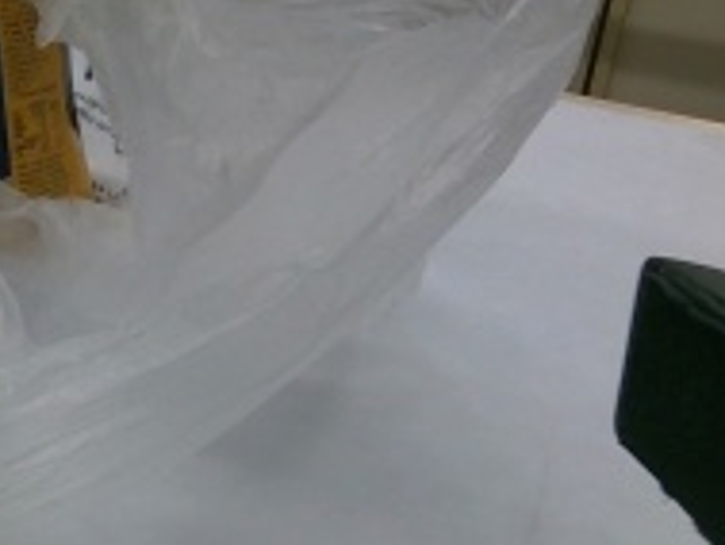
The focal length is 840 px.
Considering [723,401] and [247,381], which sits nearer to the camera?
[723,401]

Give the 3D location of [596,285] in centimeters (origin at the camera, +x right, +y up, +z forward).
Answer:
(8.2, -0.4, 32.5)

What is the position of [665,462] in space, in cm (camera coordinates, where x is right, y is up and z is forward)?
(3.2, -2.0, 9.9)

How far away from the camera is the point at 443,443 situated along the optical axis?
24.7 centimetres

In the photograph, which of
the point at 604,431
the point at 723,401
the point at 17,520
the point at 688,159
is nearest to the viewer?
the point at 723,401

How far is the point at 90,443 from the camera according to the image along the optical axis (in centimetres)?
22.9

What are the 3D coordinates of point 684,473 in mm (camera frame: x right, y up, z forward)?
(33, -21, 96)

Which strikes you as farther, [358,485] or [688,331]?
[358,485]

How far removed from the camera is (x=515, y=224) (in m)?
0.360

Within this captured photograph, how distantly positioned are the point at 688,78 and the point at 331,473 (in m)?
1.508

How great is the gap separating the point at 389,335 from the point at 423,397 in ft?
0.099

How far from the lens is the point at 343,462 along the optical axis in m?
0.236

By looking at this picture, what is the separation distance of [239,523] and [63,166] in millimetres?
159

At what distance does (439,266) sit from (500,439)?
9.2 centimetres

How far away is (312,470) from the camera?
23.2 cm

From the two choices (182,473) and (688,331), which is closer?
(688,331)

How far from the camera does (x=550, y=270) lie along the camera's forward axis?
33.0 cm

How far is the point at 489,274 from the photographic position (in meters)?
0.325

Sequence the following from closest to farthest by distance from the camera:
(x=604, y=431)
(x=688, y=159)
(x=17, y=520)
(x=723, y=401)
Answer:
1. (x=723, y=401)
2. (x=17, y=520)
3. (x=604, y=431)
4. (x=688, y=159)

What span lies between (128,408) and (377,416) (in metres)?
0.073

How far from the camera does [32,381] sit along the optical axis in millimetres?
244

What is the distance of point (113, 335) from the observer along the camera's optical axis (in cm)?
26.2

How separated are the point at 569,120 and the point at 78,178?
268 mm
